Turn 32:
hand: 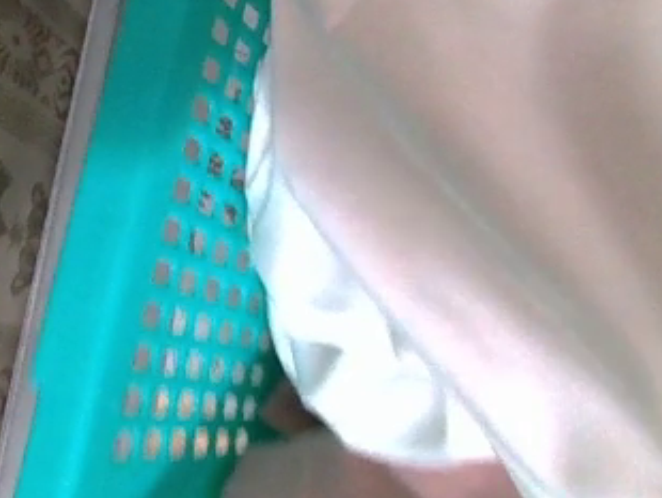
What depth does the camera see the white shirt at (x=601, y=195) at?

5.3 inches

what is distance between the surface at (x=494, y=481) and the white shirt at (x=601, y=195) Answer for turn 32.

3.6 inches

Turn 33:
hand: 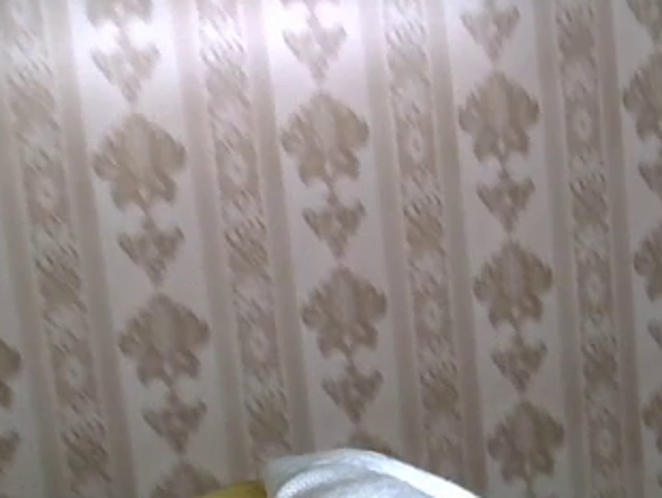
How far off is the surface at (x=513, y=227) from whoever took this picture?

26.8 inches

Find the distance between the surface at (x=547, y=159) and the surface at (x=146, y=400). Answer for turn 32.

4.6 inches

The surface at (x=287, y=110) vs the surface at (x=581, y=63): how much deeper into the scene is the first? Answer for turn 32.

1.1 inches

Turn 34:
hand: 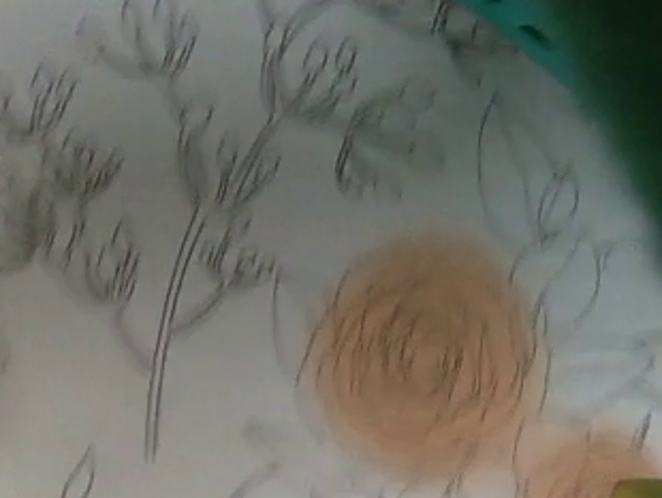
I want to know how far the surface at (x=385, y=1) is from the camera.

5.3 inches

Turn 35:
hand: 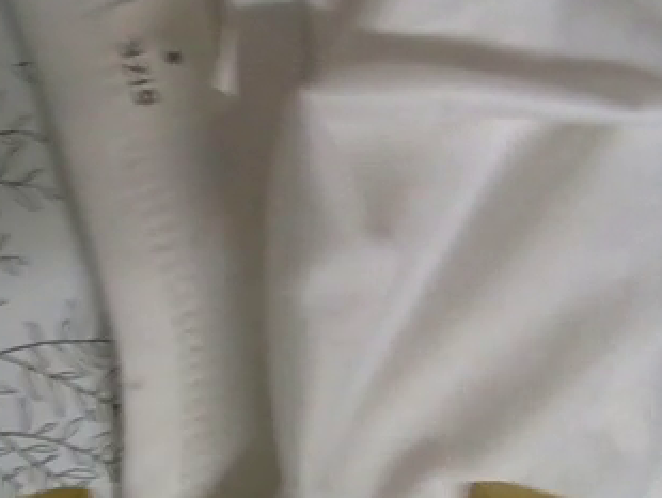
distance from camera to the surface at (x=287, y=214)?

6.6 inches

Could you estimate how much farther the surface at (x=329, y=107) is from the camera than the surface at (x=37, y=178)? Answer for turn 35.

0.9 inches

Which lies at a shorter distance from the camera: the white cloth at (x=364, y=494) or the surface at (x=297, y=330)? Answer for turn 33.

The white cloth at (x=364, y=494)

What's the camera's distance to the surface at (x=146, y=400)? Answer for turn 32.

8.0 inches

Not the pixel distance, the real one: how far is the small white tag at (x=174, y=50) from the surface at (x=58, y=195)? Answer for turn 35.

1.4 inches

